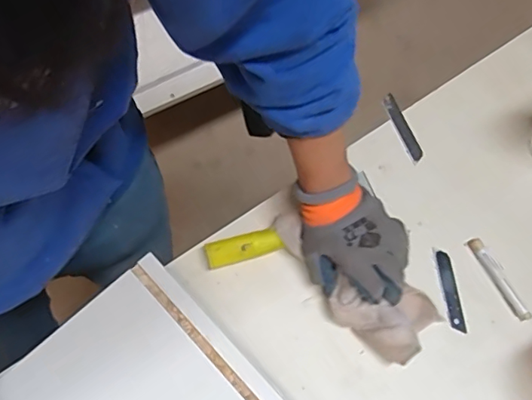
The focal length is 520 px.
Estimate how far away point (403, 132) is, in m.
0.653
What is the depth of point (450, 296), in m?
0.575
